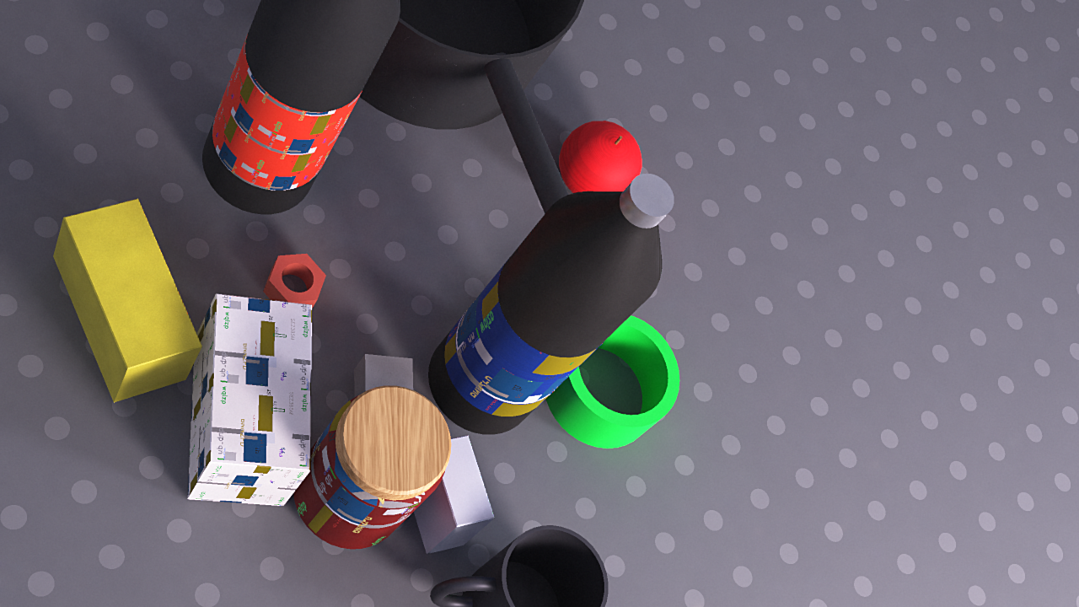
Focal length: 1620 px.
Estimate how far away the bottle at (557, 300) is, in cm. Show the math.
Real size ≈ 8.5 cm
Opposite edges: (512, 255), (601, 344)
Apparent size = sqrt((601 - 512)^2 + (344 - 255)^2) = 126 px
Depth = focal length * real size / apparent size = 1620 * 8.5 / 126 = 109.3 cm
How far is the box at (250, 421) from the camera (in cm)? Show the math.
Real size ≈ 14.3 cm
Opposite edges: (247, 502), (257, 298)
Apparent size = sqrt((257 - 247)^2 + (502 - 298)^2) = 204 px
Depth = focal length * real size / apparent size = 1620 * 14.3 / 204 = 113.6 cm
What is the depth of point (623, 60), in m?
1.443
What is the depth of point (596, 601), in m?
1.131
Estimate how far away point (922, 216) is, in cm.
149.9
